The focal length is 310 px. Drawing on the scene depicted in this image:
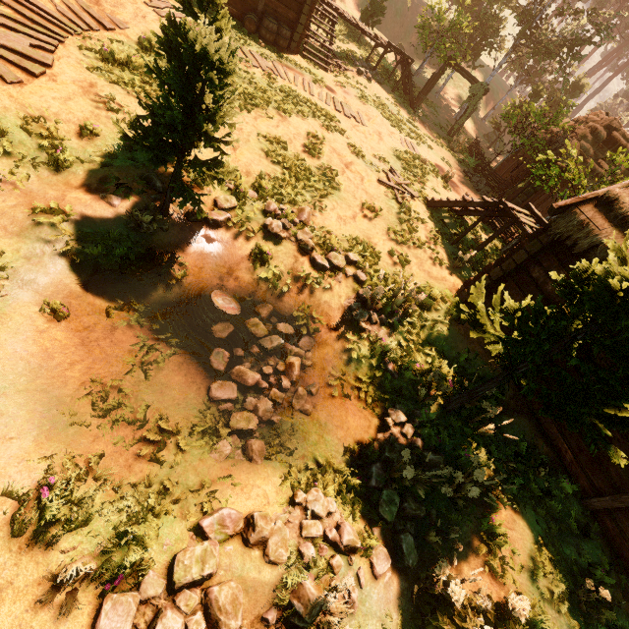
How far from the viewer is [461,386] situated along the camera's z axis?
8.30 m

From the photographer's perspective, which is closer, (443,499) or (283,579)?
(283,579)

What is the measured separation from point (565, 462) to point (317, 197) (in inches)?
382

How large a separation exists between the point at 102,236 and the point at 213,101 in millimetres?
3727

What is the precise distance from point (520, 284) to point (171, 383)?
9036 mm

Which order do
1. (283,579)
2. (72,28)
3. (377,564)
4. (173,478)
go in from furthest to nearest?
(72,28) > (377,564) > (173,478) > (283,579)

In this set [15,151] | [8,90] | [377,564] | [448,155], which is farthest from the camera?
[448,155]

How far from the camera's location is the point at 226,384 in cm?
624

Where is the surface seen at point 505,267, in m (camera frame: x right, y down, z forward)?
(5.34, -1.30, 8.78)

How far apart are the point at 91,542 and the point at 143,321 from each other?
11.9ft

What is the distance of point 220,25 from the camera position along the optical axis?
6.11m

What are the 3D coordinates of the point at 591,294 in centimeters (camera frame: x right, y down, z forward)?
(427, -31, 485)

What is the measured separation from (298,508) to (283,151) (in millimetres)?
10127

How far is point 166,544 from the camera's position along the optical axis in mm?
4172

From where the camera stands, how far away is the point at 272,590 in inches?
168

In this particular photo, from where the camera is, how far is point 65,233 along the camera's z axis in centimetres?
571

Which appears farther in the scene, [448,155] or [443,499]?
[448,155]

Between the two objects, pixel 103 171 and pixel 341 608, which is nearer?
pixel 341 608

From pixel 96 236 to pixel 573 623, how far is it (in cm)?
1140

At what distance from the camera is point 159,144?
5.45 metres

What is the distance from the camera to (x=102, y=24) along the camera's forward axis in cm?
943

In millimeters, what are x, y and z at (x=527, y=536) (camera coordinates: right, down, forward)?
(4358, 4539, 6441)

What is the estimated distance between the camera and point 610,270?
4605mm
